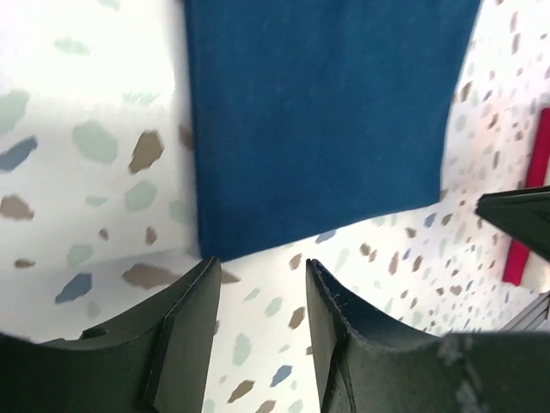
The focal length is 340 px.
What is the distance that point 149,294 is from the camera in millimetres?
161

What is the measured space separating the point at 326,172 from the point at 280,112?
0.050 metres

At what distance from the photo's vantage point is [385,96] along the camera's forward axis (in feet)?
0.725

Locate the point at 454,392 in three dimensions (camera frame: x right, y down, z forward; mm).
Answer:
(17, 18, 33)

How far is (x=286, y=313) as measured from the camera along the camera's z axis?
0.724 ft

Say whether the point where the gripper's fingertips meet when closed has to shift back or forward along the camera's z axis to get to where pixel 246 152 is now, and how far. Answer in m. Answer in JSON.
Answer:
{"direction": "forward", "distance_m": 0.022}

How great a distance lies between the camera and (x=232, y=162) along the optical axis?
0.167m

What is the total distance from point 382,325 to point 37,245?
0.428ft

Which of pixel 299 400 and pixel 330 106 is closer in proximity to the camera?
pixel 330 106

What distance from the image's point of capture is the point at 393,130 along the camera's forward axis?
23.2 centimetres

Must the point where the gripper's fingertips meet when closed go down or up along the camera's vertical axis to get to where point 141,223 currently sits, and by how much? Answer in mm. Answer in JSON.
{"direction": "up", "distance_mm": 18}

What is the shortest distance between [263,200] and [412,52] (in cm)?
14.9

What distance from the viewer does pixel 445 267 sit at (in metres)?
0.350

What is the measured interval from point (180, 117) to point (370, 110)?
124mm

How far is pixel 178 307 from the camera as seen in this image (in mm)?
89

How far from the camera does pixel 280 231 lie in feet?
0.640

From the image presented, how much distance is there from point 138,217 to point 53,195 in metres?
0.034

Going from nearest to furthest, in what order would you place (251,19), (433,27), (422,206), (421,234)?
(251,19) < (433,27) < (422,206) < (421,234)

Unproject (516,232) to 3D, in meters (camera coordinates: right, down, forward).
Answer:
(0.166, 0.016, 0.234)

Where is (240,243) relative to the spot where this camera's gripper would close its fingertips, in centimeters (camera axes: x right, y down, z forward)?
(-1.4, -0.6, 3.3)

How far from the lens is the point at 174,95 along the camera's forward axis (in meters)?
0.149

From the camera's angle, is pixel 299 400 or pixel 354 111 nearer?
pixel 354 111

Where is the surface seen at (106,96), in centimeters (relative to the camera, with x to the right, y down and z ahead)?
(-7.0, -4.5, 13.3)

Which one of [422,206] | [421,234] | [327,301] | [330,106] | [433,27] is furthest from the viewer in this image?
[421,234]

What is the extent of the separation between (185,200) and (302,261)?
9.1cm

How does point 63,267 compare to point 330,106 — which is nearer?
point 63,267

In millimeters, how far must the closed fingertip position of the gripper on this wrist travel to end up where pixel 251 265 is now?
49
